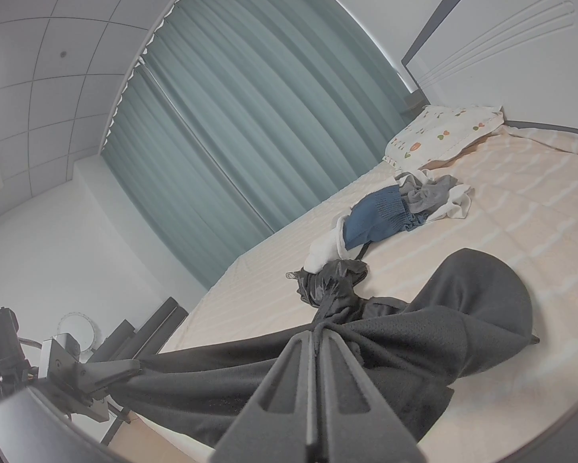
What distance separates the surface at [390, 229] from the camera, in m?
0.48 metres
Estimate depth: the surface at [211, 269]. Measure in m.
2.72 metres
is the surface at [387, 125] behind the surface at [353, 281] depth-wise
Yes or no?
Yes
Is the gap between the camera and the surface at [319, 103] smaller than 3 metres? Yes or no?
Yes
